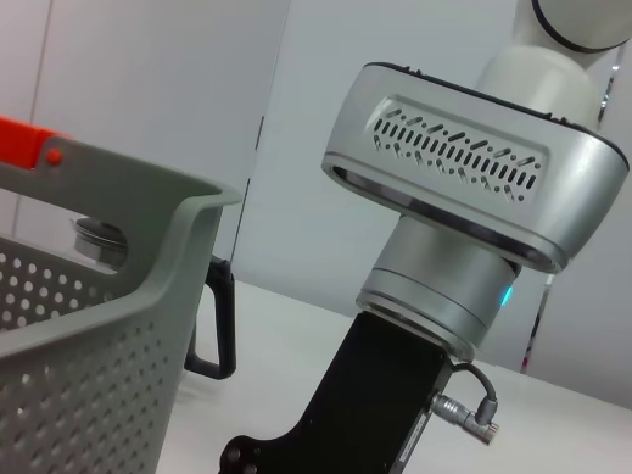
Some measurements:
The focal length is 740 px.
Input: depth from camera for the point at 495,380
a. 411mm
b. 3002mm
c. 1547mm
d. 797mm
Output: d
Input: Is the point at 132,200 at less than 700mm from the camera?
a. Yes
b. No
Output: a
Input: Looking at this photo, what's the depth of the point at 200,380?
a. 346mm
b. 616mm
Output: b
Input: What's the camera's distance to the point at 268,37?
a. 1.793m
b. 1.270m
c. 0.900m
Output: c
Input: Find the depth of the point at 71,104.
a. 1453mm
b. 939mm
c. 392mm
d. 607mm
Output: d
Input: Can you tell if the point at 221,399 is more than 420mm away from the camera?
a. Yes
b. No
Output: a
